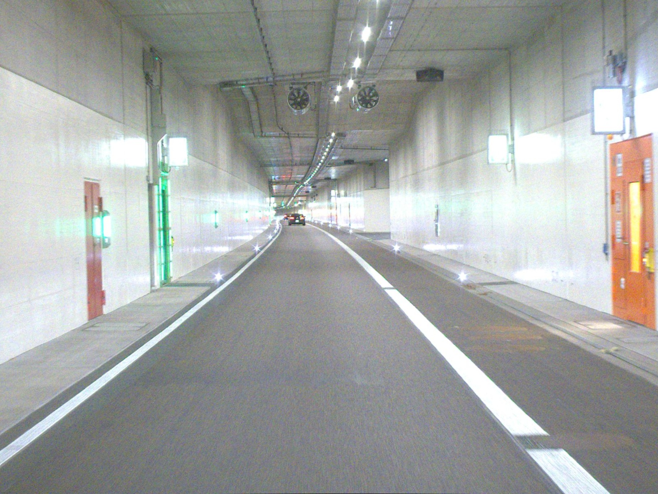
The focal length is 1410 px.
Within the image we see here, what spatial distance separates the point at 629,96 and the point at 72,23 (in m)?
7.36

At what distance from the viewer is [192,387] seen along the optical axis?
12.6m

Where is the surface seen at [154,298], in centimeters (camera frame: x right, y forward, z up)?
(-306, 2470, -89)

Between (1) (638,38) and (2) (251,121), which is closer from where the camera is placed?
(1) (638,38)

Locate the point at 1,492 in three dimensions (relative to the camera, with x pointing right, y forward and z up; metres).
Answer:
(-1.80, 7.77, -1.34)

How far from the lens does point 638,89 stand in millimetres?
18682

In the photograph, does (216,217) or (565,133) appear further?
(216,217)

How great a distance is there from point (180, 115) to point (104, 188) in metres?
11.1

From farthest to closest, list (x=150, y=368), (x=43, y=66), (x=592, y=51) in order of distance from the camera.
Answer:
(x=592, y=51) > (x=43, y=66) > (x=150, y=368)

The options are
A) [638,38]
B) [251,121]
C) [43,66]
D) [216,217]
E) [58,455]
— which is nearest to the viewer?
[58,455]

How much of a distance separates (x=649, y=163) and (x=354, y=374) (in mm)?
6698

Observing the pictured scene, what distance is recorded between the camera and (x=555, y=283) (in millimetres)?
26363

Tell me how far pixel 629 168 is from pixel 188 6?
7.81 m

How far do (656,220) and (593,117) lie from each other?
461cm

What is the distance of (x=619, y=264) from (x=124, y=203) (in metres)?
7.70

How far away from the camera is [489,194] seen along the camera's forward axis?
3699cm

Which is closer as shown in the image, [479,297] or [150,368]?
[150,368]

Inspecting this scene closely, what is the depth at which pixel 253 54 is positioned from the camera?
3045 cm

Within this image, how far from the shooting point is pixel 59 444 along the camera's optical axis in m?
9.47

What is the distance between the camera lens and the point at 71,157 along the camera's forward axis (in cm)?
1794

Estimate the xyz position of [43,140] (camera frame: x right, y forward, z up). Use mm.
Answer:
(-3253, 16081, 1204)

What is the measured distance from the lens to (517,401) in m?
11.6

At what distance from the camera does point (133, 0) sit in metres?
22.1
